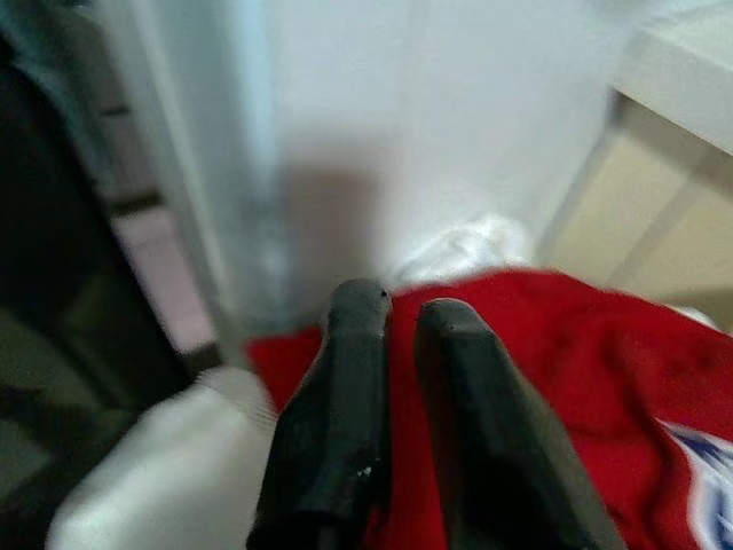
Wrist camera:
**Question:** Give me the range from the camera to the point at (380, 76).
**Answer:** Looks like 0.168m.

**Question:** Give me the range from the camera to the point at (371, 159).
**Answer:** Looks like 0.196m.

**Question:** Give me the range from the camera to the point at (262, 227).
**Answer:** Looks like 0.191m.

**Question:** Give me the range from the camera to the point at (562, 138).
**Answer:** Looks like 0.267m.

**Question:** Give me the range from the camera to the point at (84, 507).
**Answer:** Looks like 0.168m.

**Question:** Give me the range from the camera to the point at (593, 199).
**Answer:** Looks like 0.318m.

